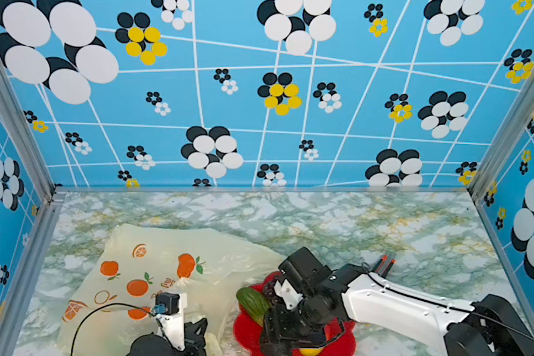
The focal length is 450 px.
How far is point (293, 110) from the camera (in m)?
1.094
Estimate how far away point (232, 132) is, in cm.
114.1
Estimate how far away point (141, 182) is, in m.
1.249
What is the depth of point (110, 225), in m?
1.156
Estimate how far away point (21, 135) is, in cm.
109.8
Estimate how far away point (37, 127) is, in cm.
111.6
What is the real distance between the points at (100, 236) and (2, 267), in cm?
23.4
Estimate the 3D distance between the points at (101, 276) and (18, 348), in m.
0.226
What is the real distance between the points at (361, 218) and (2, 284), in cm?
90.0
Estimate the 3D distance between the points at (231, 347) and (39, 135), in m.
0.714
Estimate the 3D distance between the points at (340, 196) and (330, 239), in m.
0.158
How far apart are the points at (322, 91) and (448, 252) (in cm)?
49.3
